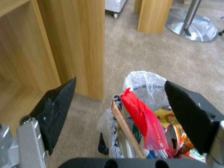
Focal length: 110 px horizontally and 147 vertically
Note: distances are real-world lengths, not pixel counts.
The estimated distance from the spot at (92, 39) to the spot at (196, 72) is seventy-seven centimetres.
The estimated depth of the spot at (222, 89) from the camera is seventy centimetres.
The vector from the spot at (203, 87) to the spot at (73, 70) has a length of seventy-nine centimetres.
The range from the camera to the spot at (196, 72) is seventy-nine centimetres.
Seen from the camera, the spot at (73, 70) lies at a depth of fifty-five centimetres.
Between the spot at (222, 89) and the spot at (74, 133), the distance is ninety centimetres.
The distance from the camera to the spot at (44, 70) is forty-five centimetres.
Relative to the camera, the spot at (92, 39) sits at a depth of forty-three centimetres.
